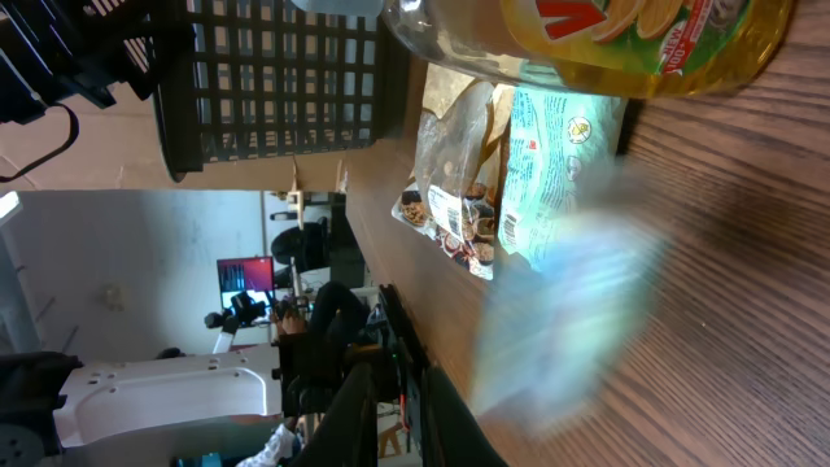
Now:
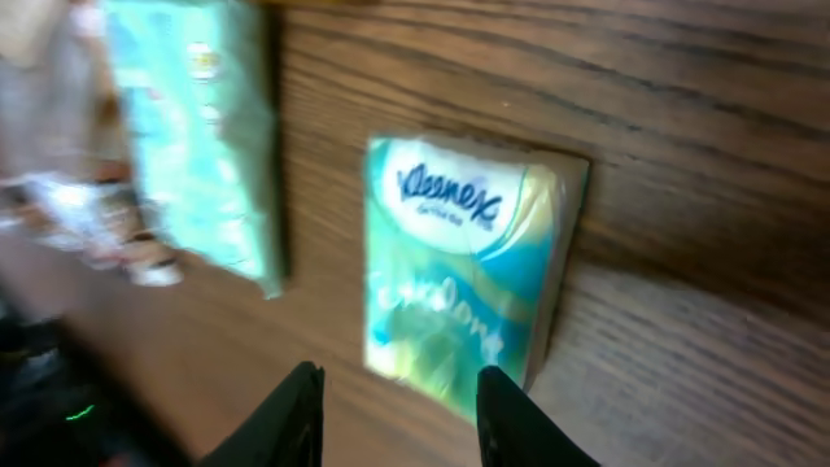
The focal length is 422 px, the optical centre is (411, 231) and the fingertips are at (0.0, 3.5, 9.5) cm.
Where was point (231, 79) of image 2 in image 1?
[594, 142]
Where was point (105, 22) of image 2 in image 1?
[517, 98]
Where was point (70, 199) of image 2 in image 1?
[447, 204]
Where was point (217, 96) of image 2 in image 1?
[581, 152]
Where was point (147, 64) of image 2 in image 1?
[536, 126]
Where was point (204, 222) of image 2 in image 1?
[538, 235]
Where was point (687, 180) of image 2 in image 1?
out of view
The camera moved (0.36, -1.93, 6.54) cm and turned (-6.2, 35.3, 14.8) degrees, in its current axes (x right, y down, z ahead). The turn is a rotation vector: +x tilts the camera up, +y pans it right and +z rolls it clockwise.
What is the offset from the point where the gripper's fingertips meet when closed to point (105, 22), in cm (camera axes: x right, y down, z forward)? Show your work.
In image 1: (517, 98)
Lens distortion: small
With the camera's turn undone = (517, 98) rotated by (6.2, -35.3, -14.8) degrees = (198, 45)
Parallax in x = 198 - 105 = 93 px
Pixels from centre = 198 - 411 = -213 px
Depth = (focal length × move right - pixels from centre × move ahead) / parallax = (422 × 0.36 - (-213) × 6.54) / 93 = (151.92 - (-1393.02)) / 93 = 1544.94 / 93 = 16.6 cm
Right of the camera ≈ -12.2 cm
Down from the camera ≈ -8.3 cm
Offset = (right, down, depth) - fingertips = (-12.2, -8.3, 16.6) - (0.0, 3.5, 9.5) = (-12.2, -11.8, 7.1) cm
Would the fingertips close on that exact spot? no
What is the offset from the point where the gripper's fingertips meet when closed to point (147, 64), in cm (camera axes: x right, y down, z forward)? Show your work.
In image 1: (536, 126)
Lens distortion: small
With the camera's turn undone = (536, 126) rotated by (6.2, -35.3, -14.8) degrees = (229, 76)
Parallax in x = 229 - 147 = 82 px
Pixels from centre = 229 - 411 = -182 px
Depth = (focal length × move right - pixels from centre × move ahead) / parallax = (422 × 0.36 - (-182) × 6.54) / 82 = (151.92 - (-1190.28)) / 82 = 1342.2 / 82 = 16.4 cm
Right of the camera = (x - centre x) × depth / focal length = (147 - 411) × 16.4 / 422 = -10.3 cm
Down from the camera = (y - centre y) × depth / focal length = (64 - 231) × 16.4 / 422 = -6.5 cm
Offset = (right, down, depth) - fingertips = (-10.3, -6.5, 16.4) - (0.0, 3.5, 9.5) = (-10.3, -10.0, 6.9) cm
Would the fingertips close on that exact spot? no
